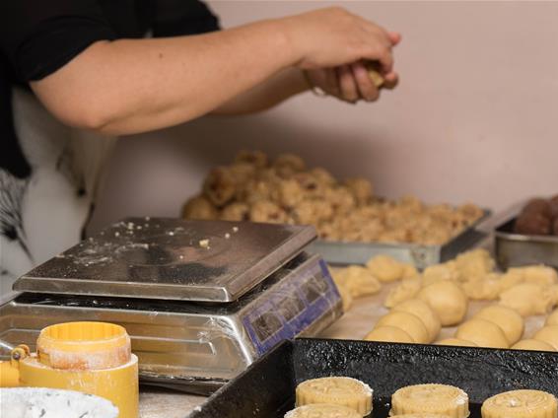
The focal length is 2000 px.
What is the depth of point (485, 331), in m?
2.024
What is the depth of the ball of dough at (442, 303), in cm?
215.4
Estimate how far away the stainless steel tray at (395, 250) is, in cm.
243.8
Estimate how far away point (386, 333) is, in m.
1.997
